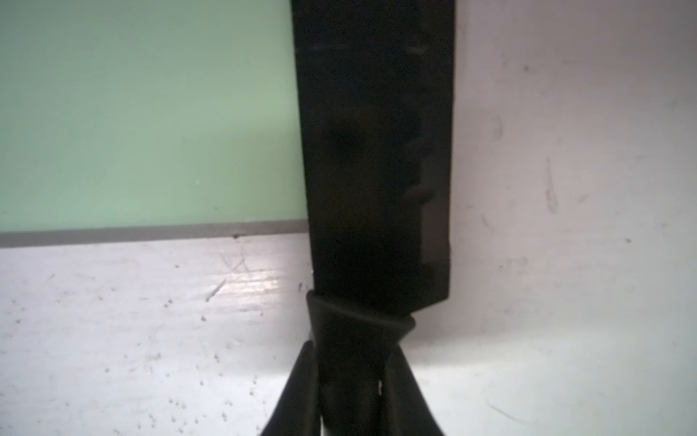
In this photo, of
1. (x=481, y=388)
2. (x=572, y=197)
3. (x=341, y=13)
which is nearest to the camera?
(x=341, y=13)

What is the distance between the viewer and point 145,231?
0.080 m

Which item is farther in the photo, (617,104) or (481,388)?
(481,388)

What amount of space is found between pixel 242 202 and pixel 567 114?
105 mm

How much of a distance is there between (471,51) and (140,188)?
4.23 inches

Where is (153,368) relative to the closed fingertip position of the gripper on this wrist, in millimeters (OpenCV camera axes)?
(-77, 5, 1)

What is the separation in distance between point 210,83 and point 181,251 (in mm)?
51

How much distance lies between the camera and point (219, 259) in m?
0.084

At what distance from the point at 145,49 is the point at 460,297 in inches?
4.85

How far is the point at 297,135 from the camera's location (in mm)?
73

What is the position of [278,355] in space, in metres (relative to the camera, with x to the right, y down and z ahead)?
(-0.027, 0.051, 0.096)

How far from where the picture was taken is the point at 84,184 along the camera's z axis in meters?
0.076

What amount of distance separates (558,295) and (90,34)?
16.9 cm

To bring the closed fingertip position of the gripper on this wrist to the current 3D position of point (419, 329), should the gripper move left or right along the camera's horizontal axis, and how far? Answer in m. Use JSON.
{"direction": "right", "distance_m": 0.028}

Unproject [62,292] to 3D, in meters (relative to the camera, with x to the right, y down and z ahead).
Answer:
(-0.101, 0.025, 0.087)

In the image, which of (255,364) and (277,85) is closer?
(277,85)

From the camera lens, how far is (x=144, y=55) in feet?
0.220

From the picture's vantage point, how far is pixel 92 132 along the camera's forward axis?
0.235 ft

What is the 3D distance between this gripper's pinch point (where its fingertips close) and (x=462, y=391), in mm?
53

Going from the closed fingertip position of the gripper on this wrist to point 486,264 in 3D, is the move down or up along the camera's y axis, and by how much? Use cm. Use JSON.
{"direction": "up", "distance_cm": 3.5}

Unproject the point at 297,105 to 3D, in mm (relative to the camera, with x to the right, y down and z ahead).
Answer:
(-14, -30, 71)

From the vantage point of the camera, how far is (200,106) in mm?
70

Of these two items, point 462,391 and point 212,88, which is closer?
point 212,88

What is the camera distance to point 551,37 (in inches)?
2.77

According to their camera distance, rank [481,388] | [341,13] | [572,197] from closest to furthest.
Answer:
[341,13] < [572,197] < [481,388]

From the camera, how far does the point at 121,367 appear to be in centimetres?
9.6
